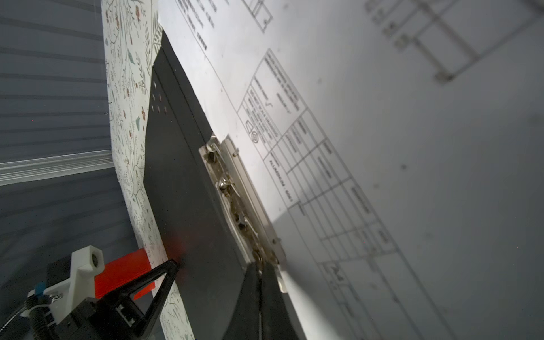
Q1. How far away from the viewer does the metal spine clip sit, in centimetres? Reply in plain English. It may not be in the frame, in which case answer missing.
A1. That's 11.4 centimeters.

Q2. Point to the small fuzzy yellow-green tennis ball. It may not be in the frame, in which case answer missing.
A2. missing

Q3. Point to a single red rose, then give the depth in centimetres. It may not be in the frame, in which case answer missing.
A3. missing

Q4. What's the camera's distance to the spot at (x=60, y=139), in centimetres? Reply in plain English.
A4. Somewhere near 56.9 centimeters.

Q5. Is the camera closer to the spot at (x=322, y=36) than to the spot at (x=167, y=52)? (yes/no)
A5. yes

